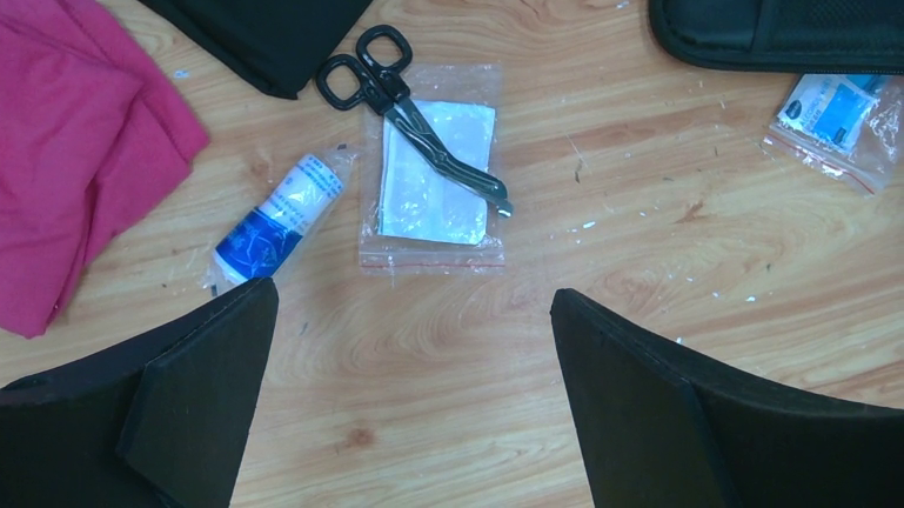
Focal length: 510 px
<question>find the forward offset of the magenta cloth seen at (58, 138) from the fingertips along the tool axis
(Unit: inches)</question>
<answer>~5.1 inches</answer>
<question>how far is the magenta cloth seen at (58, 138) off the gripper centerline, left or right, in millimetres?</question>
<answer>left: 195 millimetres</answer>
